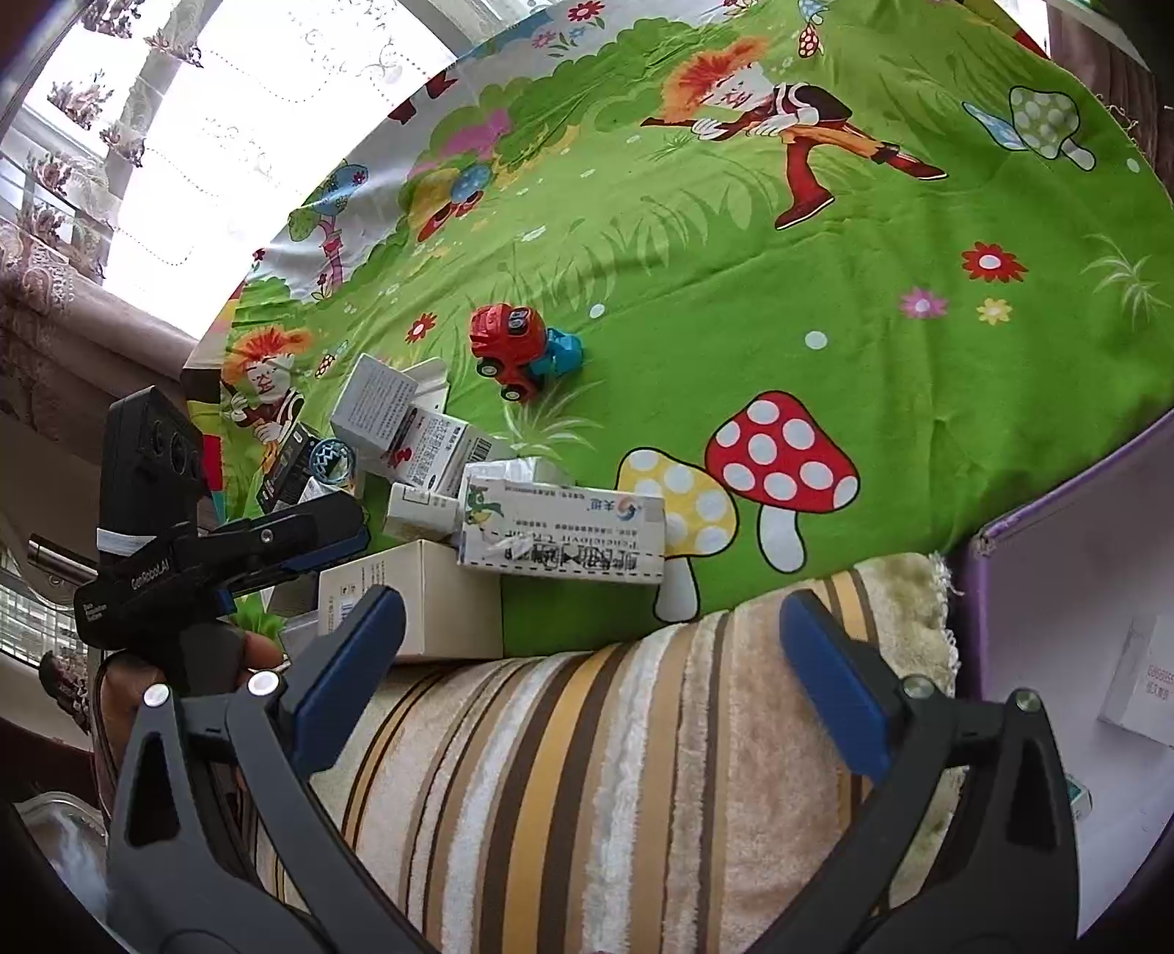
[INFO] the red toy car located at [507, 336] real width: 36 mm
[INFO] farther from camera (the green cartoon cloth located at [858, 263] vs the striped towel located at [642, 796]): the green cartoon cloth
